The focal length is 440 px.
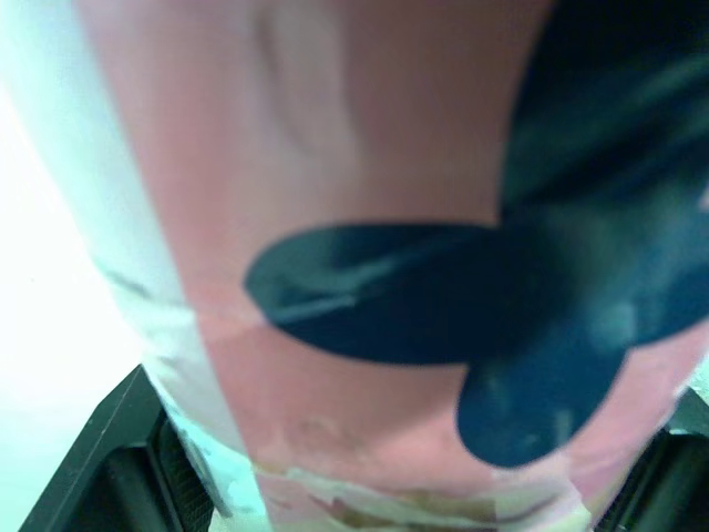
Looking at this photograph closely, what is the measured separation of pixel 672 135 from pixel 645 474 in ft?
0.156

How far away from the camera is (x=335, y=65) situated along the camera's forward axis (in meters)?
0.039

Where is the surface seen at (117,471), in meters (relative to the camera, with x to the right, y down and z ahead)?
(-0.033, 0.029, 0.060)

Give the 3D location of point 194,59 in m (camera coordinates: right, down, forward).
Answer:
(-0.015, -0.019, 0.040)

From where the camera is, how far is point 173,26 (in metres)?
0.038

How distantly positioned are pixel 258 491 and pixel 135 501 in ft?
0.063

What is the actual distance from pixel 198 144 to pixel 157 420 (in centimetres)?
4.1

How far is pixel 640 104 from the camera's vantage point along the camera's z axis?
1.69 inches

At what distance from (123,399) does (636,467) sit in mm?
76

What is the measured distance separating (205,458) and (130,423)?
1.2cm

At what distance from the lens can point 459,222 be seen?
44mm

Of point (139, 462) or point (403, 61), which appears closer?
point (403, 61)

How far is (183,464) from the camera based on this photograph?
0.066 m

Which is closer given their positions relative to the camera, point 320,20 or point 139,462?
point 320,20

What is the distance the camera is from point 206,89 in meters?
0.041

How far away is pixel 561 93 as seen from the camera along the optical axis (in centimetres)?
4.0

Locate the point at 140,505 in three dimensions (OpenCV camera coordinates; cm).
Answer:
(-3.2, 3.6, 6.4)

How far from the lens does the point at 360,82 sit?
39mm

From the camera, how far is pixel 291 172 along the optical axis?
0.142 ft

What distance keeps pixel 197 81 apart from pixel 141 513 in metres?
0.062
